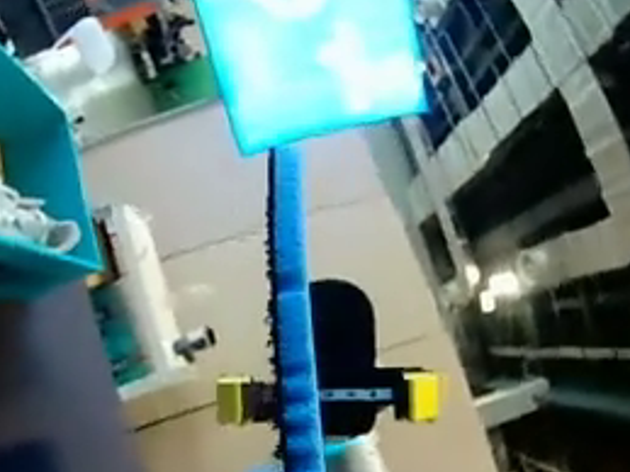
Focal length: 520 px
Query: From this vantage point, how far off is the insole at [297, 392] (meters)?
Result: about 0.08 m
Query: Which is the more faraway one, point [373, 339] or point [592, 268]?
Result: point [592, 268]
Query: Looking at this photo, is point [217, 293] or point [548, 307] farther from where the picture was taken?
Result: point [548, 307]
